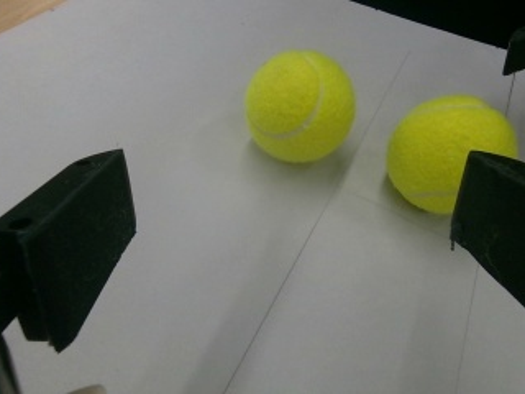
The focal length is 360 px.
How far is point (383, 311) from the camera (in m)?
0.18
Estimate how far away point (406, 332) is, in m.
0.18
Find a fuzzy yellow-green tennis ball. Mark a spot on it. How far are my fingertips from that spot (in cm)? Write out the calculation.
Where the fingertips would meet: at (286, 181), depth: about 10.8 cm
Fuzzy yellow-green tennis ball: at (301, 99), depth: about 18.7 cm
Forward = object depth - fingertip depth = 18.7 - 10.8 = 7.9 cm
Right of the fingertips: about 1.1 cm
Down from the fingertips: about -4.7 cm
Straight-line distance = sqrt(forward^2 + right^2 + down^2) = sqrt(7.9^2 + 1.1^2 + (-4.7)^2) = 9.3 cm
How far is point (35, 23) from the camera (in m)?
0.30
